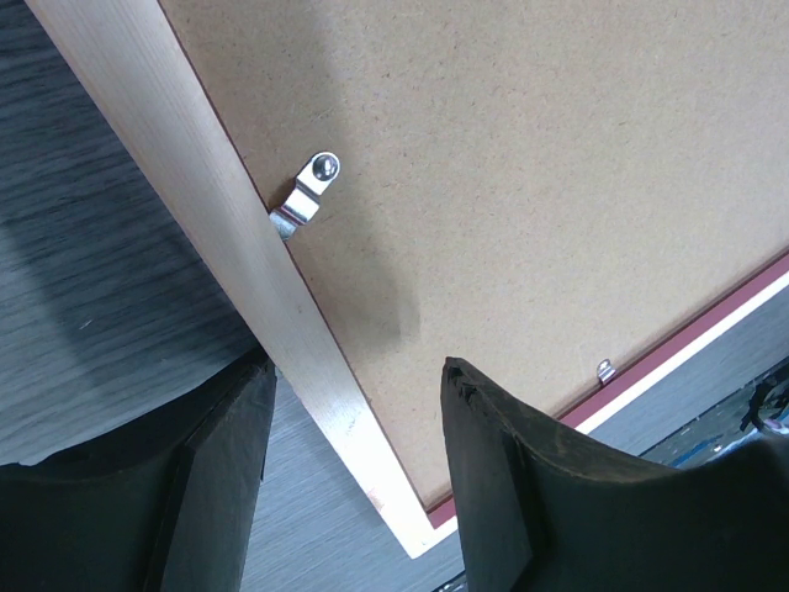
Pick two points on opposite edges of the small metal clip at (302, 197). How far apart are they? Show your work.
Physical size: about 2.2 cm
Endpoints: (279, 232), (334, 154)
Size in pixels = sqrt((334 - 279)^2 + (232 - 154)^2) = 95 px
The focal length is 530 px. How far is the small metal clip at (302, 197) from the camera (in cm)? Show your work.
Distance = focal length * physical size / size in pixels = 530 * 2.2 / 95 = 12.3 cm
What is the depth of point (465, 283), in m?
0.169
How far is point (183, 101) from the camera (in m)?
0.096
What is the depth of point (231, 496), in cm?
10.9
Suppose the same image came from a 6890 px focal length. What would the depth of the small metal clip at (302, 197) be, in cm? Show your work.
Distance = focal length * physical size / size in pixels = 6890 * 2.2 / 95 = 159.6 cm
